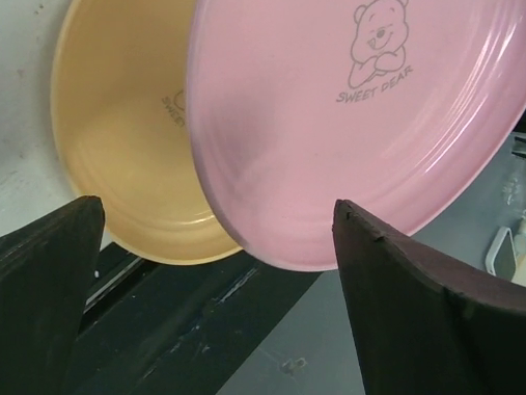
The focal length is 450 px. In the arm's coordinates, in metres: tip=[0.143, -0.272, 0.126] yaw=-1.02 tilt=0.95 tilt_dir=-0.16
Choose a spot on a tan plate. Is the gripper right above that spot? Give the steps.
Tan plate: pixel (122, 45)
Going straight down, the gripper lands at: (211, 204)
Error right in the picture ≈ 0.027 m (measured parallel to the ground, though from here the point appears left of the landing spot)
Error up in the picture ≈ 0.054 m
Picture right, in the arm's axes = (cos(yaw), sin(yaw)) = (cos(-1.02), sin(-1.02)) = (0.523, -0.852)
Picture up, in the arm's axes = (-sin(yaw), cos(yaw)) = (0.852, 0.523)
Move = error right × picture right + error up × picture up = 0.027 × (0.523, -0.852) + 0.054 × (0.852, 0.523) = (0.060, 0.005) m
Goal = tip + move = (0.143, -0.272) + (0.060, 0.005) = (0.203, -0.267) m
Length of the move = √(0.060² + 0.005²) = 0.060 m
Lined up (within 0.02 m)? 0.060 ≥ 0.02, so no
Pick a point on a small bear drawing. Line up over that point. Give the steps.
Small bear drawing: pixel (379, 17)
Going straight down, the gripper lands at: (211, 204)
Error right in the picture ≈ 0.077 m
Error up in the picture ≈ 0.064 m
Picture right, in the arm's axes = (cos(yaw), sin(yaw)) = (cos(-1.02), sin(-1.02)) = (0.523, -0.852)
Picture up, in the arm's axes = (-sin(yaw), cos(yaw)) = (0.852, 0.523)
Move = error right × picture right + error up × picture up = 0.077 × (0.523, -0.852) + 0.064 × (0.852, 0.523) = (0.095, -0.032) m
Goal = tip + move = (0.143, -0.272) + (0.095, -0.032) = (0.238, -0.304) m
Length of the move = √(0.095² + (-0.032)²) = 0.100 m
Lined up before the move (within 0.02 m)? 0.100 ≥ 0.02, so no
